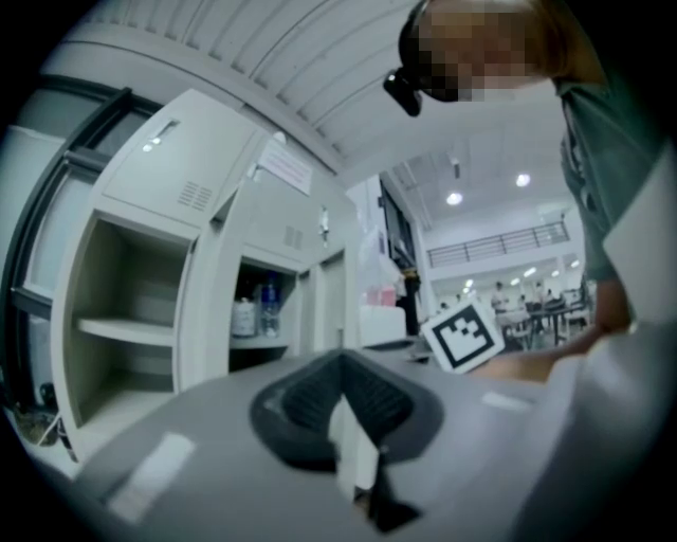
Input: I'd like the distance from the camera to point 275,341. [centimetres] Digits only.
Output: 44.4
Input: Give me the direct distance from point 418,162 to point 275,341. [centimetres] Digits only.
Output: 525.0
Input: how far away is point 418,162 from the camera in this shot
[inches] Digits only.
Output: 147.6
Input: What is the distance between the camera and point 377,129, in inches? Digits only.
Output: 48.3
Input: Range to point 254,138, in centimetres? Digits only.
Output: 39.7
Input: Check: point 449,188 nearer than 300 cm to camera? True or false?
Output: False.
